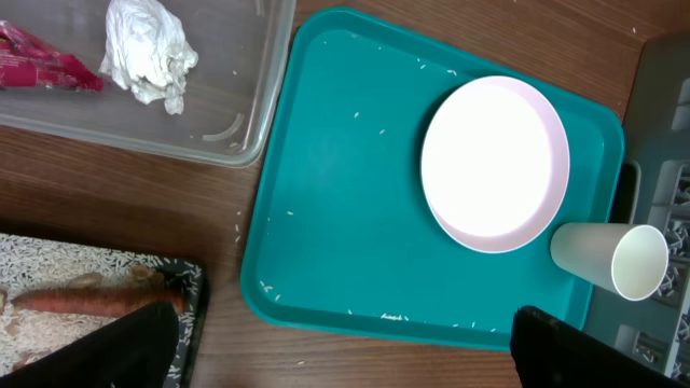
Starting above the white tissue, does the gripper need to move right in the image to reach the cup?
yes

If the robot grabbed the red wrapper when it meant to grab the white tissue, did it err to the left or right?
left

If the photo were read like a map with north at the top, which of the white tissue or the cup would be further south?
the cup

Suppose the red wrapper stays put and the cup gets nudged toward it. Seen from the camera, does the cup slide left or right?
left

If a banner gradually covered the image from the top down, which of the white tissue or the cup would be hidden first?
the white tissue

